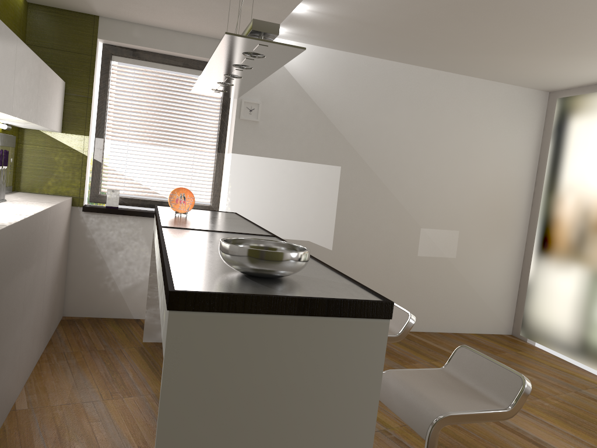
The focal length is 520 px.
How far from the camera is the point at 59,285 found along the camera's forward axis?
14.1 feet

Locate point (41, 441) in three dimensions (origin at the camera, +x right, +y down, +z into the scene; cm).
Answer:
(-131, 110, 263)

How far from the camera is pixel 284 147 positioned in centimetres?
494

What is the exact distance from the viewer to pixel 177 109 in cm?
493

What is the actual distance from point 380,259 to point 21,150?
11.5ft

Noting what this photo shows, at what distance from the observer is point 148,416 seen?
3.02 meters

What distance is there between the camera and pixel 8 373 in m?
2.76

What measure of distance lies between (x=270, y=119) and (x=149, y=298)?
1.97 meters

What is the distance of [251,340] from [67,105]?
12.5 ft

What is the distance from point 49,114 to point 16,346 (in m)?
1.85

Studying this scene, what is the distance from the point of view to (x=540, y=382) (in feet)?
14.5

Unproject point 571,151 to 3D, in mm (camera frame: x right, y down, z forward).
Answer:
(2800, -738, 5300)

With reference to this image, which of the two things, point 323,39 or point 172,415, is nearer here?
point 172,415

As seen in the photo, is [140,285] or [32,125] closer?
[32,125]

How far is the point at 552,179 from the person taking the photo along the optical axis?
5517 mm

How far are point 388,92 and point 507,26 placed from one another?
5.07 ft

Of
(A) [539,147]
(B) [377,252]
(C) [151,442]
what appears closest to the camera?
(C) [151,442]

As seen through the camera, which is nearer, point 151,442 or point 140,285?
point 151,442

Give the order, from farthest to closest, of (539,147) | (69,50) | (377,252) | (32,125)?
(539,147) > (377,252) > (69,50) > (32,125)

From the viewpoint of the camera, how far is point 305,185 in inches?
199

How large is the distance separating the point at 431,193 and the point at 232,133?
216 cm

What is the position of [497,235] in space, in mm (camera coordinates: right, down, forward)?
(2198, 132, 5724)

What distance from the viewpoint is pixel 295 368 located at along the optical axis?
1498 millimetres
